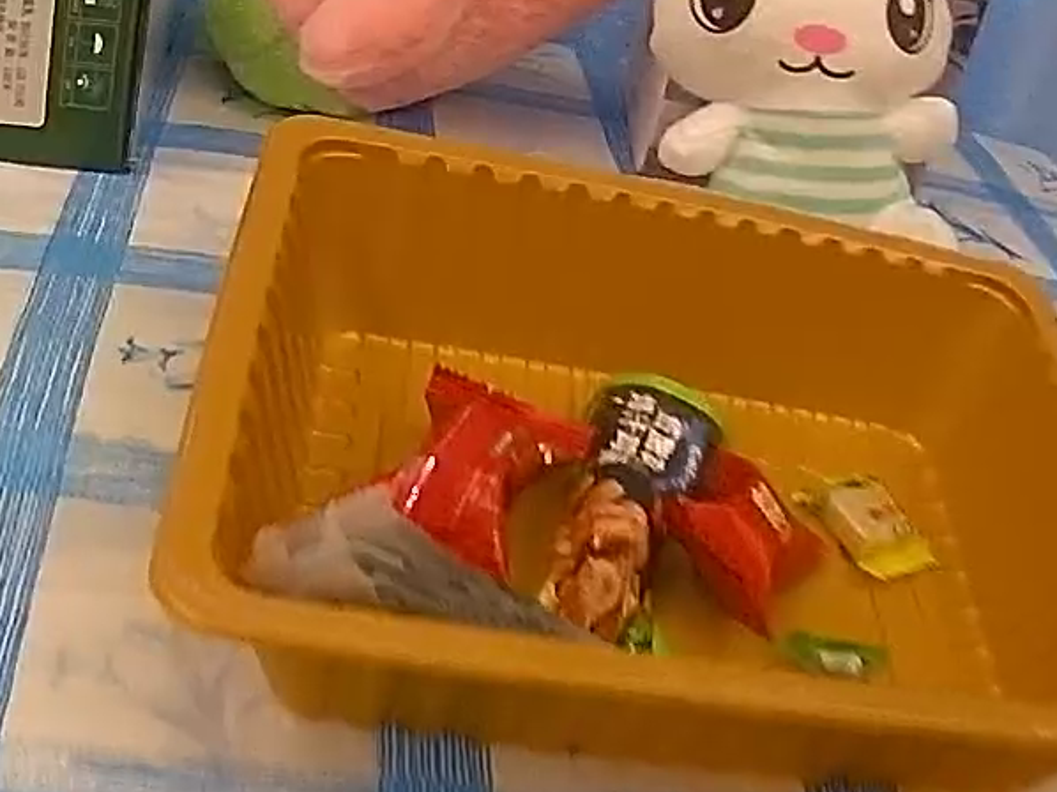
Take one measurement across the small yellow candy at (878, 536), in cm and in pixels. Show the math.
True size ≈ 4.3 cm
Edge pixels: (826, 479), (914, 575)
Size in the image = sqrt((914 - 826)^2 + (575 - 479)^2) = 130 px
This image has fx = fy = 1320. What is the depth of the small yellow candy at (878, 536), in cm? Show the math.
Distance = focal length * true size / size in the image = 1320 * 4.3 / 130 = 43.7 cm
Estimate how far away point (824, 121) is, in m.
0.49
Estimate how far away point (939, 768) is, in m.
0.34
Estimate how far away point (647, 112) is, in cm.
58.4
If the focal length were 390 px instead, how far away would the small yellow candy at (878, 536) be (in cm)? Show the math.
Distance = focal length * true size / size in the image = 390 * 4.3 / 130 = 12.9 cm
